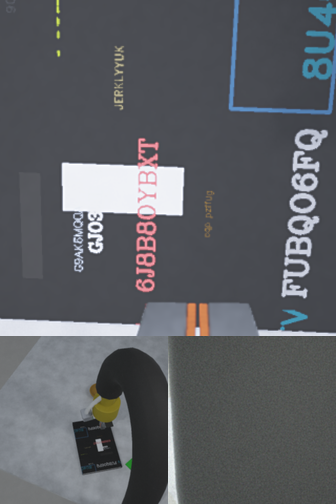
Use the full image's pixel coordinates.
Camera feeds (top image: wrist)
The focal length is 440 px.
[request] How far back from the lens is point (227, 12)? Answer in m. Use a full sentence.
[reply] From the viewpoint of this photo, point (227, 12) is 0.173 metres away.
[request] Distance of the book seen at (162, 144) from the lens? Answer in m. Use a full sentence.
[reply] The book seen at (162, 144) sits 0.185 metres from the camera.
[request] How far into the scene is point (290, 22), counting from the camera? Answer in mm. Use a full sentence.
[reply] The distance from the camera to point (290, 22) is 173 millimetres.
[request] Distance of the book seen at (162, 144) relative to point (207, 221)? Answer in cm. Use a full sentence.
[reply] The estimated distance from the book seen at (162, 144) to point (207, 221) is 3.8 centimetres.
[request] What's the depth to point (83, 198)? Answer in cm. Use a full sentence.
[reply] The z-distance from the camera to point (83, 198) is 19.1 centimetres.
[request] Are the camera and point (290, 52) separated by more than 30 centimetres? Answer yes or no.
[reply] no
